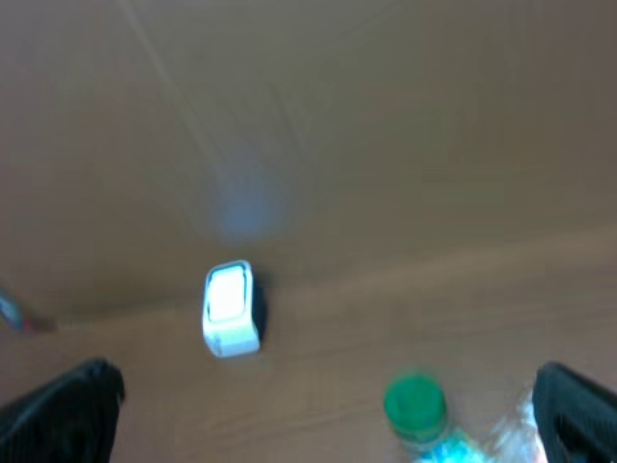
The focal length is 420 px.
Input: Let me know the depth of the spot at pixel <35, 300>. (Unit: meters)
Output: About 1.017 meters.
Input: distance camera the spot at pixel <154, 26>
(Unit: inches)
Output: Estimated at 21.5 inches.
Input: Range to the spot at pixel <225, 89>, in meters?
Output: The camera is 0.584 meters from the spot at pixel <225, 89>.
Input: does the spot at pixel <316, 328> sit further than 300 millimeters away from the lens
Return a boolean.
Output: True
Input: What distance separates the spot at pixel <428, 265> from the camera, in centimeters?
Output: Estimated at 68.8 centimeters.
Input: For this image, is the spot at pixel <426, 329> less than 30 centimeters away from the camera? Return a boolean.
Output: False
